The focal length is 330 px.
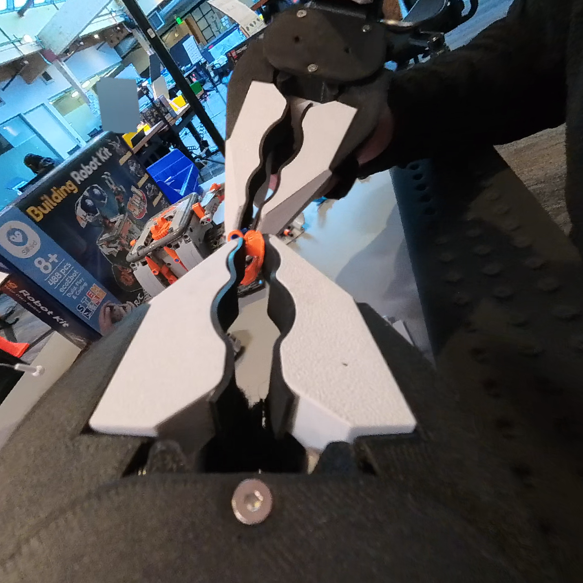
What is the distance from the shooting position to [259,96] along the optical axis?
0.181m

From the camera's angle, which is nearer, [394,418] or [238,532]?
[238,532]

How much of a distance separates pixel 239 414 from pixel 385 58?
10.31 inches

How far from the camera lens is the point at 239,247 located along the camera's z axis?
12.0 centimetres

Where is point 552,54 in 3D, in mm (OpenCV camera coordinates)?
(210, -195, 283)

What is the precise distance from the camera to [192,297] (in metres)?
0.094

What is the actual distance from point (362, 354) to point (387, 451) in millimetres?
23

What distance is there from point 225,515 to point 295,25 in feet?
0.768

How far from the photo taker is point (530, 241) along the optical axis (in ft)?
0.827

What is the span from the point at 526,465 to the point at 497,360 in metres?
0.056

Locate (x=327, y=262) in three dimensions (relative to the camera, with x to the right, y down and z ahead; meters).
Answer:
(0.037, -0.035, 0.374)

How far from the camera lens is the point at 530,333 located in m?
0.210

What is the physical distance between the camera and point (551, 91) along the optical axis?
30.5cm

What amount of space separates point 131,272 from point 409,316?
41.8cm

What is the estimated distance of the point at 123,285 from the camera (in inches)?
18.87

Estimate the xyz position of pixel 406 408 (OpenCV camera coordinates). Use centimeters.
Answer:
(2.2, 2.3, 7.1)

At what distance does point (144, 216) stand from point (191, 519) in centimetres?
58.3

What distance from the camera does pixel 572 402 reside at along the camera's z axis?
181mm

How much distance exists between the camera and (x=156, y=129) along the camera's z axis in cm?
271.0
